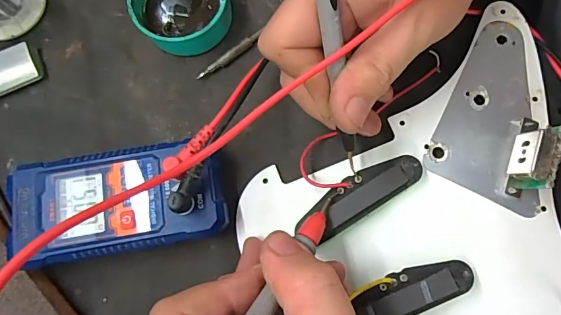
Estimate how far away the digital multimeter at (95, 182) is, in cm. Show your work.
Edge pixels: (11, 220), (223, 183)
True size ≈ 12.4 cm
Size in the image = √((223 - 11)² + (220 - 183)²) = 215 px
Focal length ≈ 410 px
Distance from the camera = focal length × true size / size in the image = 410 × 12.4 / 215 = 23.6 cm
